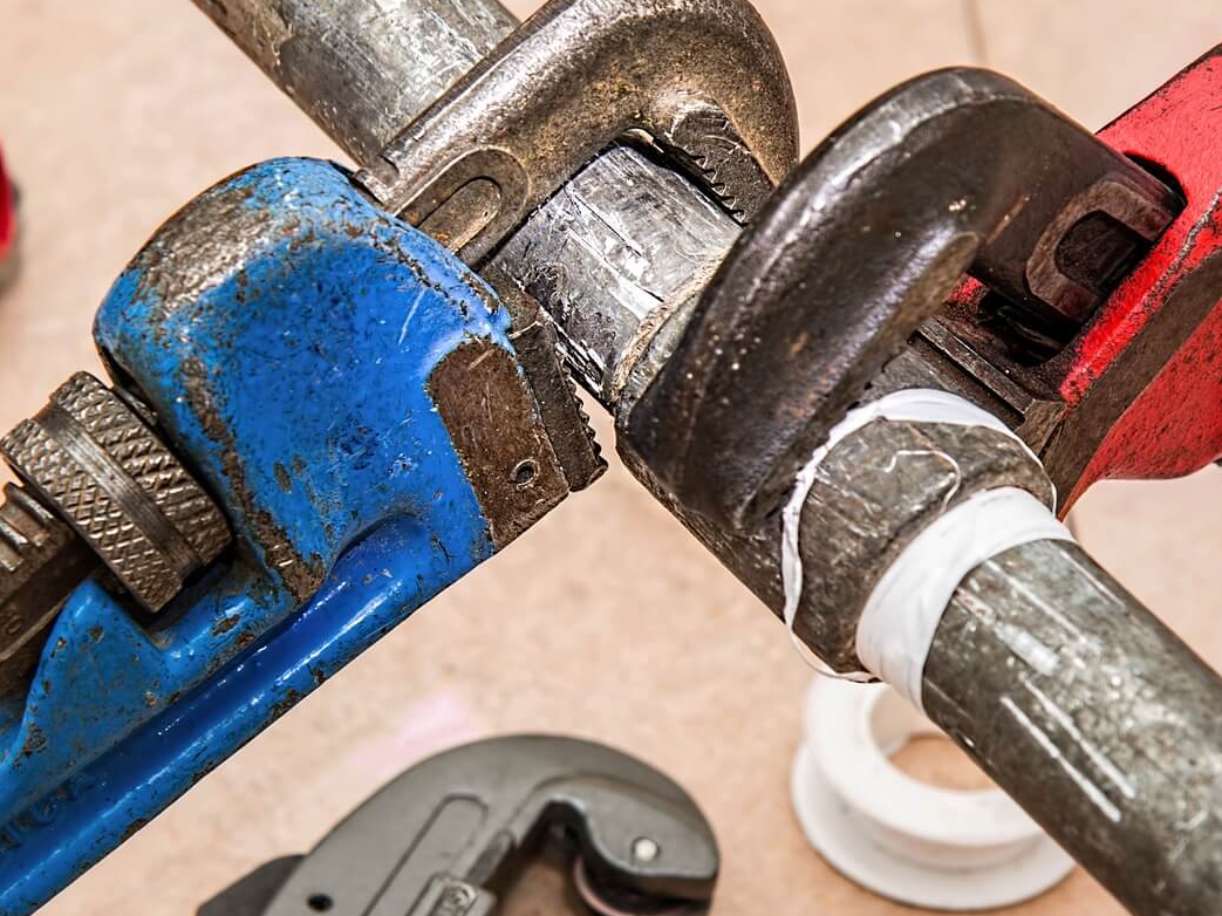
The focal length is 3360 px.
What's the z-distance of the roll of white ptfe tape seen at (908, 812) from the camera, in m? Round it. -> 0.54 meters, roughly.
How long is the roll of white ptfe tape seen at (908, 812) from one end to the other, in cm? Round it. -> Looks like 5 centimeters.
